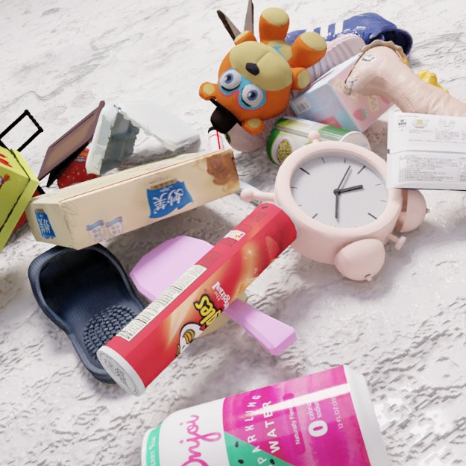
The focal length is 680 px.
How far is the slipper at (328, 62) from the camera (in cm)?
96.1
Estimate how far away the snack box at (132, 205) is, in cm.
79.3
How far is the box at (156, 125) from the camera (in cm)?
93.2
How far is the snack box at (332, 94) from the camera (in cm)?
87.9
